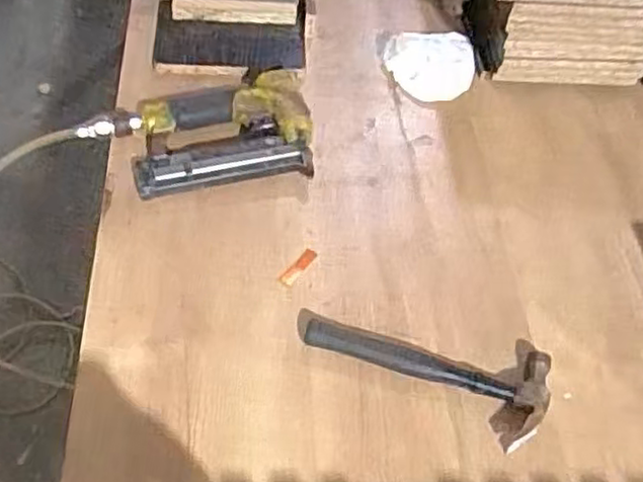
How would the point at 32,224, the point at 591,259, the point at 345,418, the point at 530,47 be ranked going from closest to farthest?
1. the point at 345,418
2. the point at 591,259
3. the point at 530,47
4. the point at 32,224

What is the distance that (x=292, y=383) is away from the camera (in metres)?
0.58

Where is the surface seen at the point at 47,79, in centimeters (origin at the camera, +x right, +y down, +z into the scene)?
(-83.8, -49.1, 207.1)

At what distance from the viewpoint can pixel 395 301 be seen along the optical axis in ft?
2.11

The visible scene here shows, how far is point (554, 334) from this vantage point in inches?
24.97

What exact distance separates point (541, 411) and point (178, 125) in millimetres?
463

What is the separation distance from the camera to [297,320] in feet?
2.02

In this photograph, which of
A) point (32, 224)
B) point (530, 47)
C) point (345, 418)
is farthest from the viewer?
point (32, 224)

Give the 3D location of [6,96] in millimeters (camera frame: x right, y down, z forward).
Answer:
(-955, -436, 2052)

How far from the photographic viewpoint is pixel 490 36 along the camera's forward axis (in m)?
0.90

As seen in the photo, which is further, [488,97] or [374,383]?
[488,97]

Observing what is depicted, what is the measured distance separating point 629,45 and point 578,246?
0.27 m

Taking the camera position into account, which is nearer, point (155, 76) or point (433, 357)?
point (433, 357)

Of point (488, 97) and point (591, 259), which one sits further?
point (488, 97)

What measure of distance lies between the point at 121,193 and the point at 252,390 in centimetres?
25.2

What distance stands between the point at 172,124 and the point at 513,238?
371 millimetres

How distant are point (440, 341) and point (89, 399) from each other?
1.021 ft

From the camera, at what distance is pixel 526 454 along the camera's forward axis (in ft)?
1.83

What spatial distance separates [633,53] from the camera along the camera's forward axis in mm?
813

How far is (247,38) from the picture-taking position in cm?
85.1

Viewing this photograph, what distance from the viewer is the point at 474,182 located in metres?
0.74

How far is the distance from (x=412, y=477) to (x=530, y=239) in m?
0.29

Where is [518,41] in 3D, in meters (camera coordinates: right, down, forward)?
(0.223, -0.226, 0.791)
